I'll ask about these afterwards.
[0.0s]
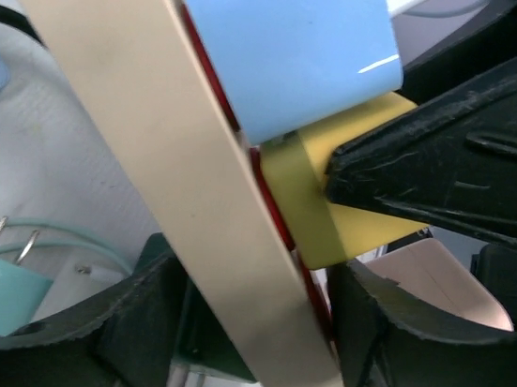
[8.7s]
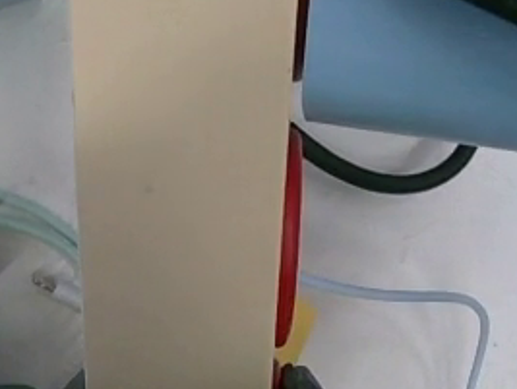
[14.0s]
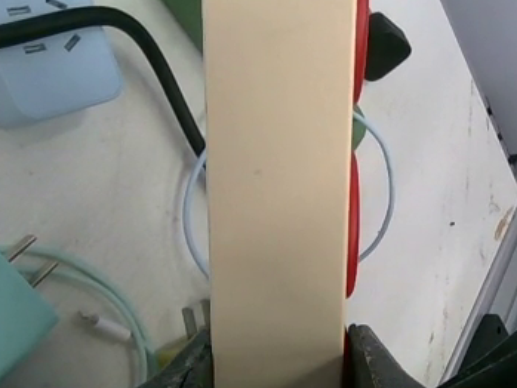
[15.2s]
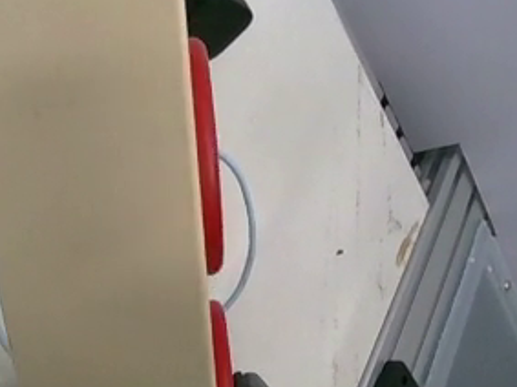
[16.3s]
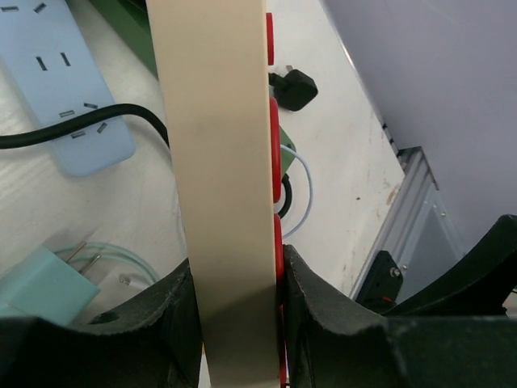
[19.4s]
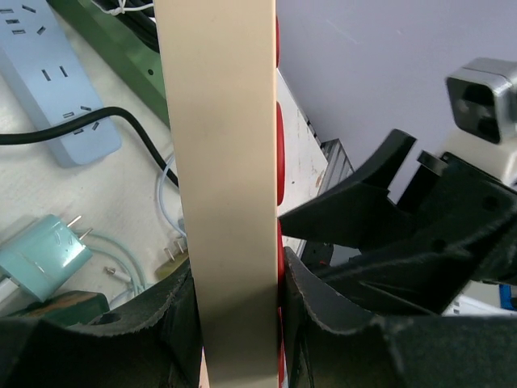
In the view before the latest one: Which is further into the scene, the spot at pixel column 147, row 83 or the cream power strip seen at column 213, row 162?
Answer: the spot at pixel column 147, row 83
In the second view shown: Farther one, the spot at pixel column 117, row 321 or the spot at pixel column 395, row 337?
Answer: the spot at pixel column 395, row 337
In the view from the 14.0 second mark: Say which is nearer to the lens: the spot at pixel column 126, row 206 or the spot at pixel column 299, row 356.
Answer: the spot at pixel column 299, row 356
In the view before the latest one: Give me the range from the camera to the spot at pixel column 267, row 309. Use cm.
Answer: 10.4 cm
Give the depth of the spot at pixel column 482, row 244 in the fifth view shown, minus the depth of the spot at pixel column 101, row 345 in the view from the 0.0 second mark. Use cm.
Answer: 8.8 cm
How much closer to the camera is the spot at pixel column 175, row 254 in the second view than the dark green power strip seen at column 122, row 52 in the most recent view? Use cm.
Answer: 15.7 cm
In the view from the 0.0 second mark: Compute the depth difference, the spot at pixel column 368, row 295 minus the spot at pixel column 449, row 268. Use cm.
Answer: -5.2 cm
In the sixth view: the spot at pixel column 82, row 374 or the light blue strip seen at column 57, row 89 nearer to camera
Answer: the spot at pixel column 82, row 374
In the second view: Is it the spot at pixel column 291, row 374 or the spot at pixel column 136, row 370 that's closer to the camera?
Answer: the spot at pixel column 136, row 370
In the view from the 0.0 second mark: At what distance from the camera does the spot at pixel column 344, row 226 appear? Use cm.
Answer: 10.0 cm
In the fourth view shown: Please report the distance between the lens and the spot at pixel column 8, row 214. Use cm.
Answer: 8.5 cm
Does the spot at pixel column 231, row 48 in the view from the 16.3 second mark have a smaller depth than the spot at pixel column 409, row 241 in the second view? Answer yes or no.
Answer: yes
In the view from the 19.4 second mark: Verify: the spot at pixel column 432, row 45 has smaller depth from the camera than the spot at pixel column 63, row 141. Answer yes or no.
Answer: no
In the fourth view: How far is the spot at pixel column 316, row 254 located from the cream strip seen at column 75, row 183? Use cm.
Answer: 35.2 cm
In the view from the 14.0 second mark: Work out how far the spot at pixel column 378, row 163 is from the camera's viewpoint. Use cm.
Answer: 38.1 cm
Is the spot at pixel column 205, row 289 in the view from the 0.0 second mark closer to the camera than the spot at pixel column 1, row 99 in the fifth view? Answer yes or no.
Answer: yes
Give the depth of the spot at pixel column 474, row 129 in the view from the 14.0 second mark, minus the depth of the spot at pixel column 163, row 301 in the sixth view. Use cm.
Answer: 39.8 cm
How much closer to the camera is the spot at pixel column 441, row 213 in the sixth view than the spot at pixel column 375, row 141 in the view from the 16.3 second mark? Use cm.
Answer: 25.4 cm
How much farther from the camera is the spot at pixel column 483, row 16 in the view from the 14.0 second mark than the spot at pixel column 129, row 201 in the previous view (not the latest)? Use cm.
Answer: 28.1 cm
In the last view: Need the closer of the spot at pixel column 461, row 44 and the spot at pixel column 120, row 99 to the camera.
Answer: the spot at pixel column 120, row 99
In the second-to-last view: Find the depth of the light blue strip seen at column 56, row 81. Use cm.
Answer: 17.6 cm
